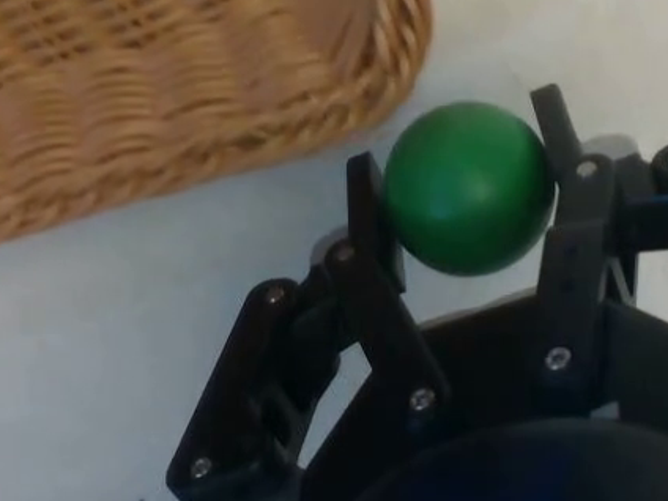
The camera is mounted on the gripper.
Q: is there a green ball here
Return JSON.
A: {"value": true}
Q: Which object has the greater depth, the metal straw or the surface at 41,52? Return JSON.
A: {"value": null}
